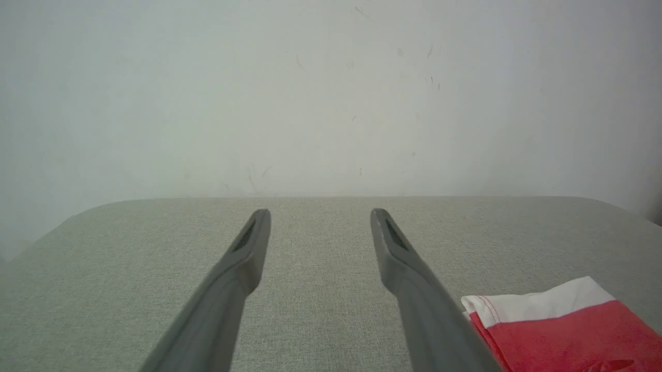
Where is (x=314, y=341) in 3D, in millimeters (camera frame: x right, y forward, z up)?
(-12, 210, -136)

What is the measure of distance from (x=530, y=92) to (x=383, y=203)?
46.9cm

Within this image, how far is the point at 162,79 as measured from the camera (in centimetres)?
49.4

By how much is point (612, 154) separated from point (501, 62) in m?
0.483

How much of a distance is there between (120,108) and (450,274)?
655mm

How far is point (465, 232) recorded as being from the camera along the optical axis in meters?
0.356

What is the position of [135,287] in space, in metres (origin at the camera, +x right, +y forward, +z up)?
(-0.203, 0.261, -0.114)

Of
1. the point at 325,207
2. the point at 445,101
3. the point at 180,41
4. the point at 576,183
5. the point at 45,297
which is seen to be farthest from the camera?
the point at 576,183

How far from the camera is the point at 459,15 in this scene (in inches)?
19.27

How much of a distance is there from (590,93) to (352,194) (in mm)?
632

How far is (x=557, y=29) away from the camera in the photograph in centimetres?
51.6

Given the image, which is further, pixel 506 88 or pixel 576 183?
pixel 576 183

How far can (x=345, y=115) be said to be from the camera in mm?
560

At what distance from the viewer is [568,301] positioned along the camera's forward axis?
212 millimetres

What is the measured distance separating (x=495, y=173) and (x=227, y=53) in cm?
69.9

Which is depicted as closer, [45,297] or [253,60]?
[45,297]

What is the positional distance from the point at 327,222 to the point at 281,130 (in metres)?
0.275

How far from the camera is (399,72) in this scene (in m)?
0.529

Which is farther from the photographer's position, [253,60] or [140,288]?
[253,60]

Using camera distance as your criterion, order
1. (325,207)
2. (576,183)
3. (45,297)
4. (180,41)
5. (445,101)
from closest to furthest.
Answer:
(45,297) < (325,207) < (180,41) < (445,101) < (576,183)

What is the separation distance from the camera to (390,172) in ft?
2.084

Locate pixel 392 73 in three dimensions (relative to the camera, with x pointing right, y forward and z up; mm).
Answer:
(132, 529, 219)

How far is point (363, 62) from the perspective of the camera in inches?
20.23
